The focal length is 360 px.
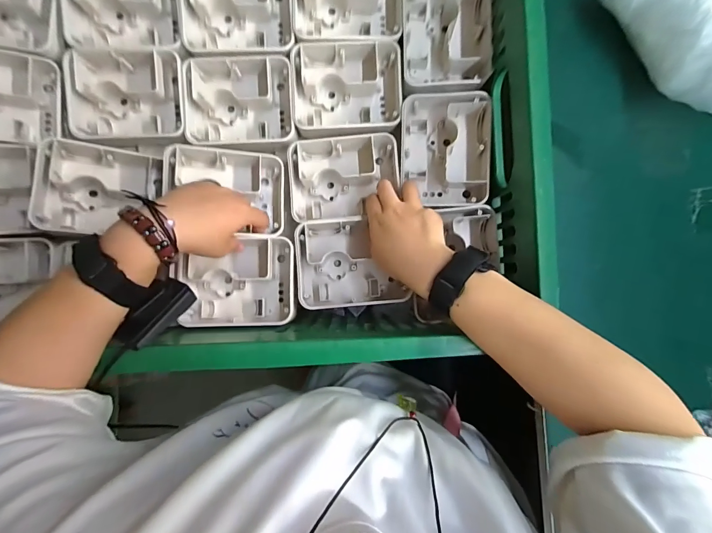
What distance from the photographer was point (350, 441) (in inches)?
9.61

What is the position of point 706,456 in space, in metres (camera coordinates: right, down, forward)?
(0.210, 0.114, 0.217)

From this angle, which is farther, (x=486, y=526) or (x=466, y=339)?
(x=466, y=339)

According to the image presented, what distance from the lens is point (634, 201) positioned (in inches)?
16.18

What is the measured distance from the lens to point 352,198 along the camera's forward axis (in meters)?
0.450

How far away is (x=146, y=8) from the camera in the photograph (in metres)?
0.425

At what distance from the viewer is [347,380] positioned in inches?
20.46

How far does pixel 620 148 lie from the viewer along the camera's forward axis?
41.2 centimetres

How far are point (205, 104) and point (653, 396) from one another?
508mm

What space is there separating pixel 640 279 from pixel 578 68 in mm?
255

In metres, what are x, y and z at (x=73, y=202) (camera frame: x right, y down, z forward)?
(-0.311, -0.070, 0.401)

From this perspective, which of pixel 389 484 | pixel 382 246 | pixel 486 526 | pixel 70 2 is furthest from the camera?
pixel 70 2

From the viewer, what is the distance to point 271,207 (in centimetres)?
45.2

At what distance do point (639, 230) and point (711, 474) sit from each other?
11.36 inches

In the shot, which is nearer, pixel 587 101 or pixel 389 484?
pixel 389 484

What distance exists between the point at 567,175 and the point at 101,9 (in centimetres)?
58.6

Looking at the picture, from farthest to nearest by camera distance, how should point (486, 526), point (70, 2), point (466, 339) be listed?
point (70, 2) > point (466, 339) > point (486, 526)

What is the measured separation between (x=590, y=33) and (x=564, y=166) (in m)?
0.148

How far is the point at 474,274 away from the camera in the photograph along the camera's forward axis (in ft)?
1.036

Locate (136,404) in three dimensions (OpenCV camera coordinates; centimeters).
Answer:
(-63.7, 40.2, 105.4)

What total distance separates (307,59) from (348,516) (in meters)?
0.462

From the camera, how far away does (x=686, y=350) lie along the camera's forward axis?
0.426 m

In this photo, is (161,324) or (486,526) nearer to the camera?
(486,526)
